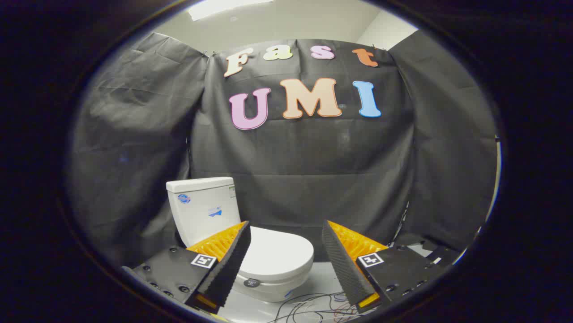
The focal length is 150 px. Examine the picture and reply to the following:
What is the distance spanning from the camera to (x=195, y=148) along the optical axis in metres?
0.856

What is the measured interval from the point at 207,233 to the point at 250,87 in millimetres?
1021

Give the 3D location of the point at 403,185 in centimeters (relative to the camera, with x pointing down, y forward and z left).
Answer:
(14.7, 78.6, -77.5)

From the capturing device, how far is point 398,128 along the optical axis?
0.752 metres

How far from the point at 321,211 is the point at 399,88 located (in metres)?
1.182

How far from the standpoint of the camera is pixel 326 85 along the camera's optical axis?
0.770m

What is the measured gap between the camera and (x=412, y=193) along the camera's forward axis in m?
0.796

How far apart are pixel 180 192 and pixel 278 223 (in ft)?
2.026

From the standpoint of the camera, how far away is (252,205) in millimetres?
877

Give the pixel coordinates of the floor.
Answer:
(322, 278)

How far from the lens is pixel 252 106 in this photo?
0.848m

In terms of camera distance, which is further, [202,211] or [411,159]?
[411,159]

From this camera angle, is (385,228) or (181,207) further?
(385,228)

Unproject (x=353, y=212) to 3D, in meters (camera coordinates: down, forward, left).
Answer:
(0.320, 0.812, -0.389)

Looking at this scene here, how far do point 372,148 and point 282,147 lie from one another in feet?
1.814

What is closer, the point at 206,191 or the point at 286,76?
the point at 206,191

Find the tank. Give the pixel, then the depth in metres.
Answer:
[203,204], 0.541 metres

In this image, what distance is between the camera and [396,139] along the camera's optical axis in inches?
30.13

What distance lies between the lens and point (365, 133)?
30.92 inches

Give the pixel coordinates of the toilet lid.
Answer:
(278, 252)
